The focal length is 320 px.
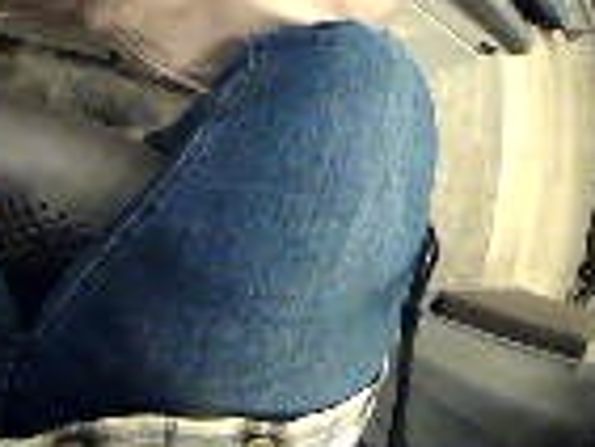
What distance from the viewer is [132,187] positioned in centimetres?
23.2

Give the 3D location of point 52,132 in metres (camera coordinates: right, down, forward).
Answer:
(-0.190, -0.068, 0.194)

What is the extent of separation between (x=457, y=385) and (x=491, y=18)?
510mm

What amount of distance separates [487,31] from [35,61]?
28.23 inches

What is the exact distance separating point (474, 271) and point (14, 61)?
60.99 inches

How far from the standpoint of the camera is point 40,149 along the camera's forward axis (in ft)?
0.61

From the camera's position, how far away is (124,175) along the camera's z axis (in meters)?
0.23

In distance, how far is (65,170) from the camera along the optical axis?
0.652 ft

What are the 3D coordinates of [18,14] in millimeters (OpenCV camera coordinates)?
(-352, -269, 250)

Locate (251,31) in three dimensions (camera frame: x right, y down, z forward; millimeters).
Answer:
(-37, -181, 266)

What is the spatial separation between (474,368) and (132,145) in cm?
61.0

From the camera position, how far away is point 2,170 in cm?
16.8

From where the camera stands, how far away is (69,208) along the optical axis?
0.677ft

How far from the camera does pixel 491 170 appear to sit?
120.3 centimetres

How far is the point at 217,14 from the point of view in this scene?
0.788 feet

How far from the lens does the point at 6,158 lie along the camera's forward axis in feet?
0.55
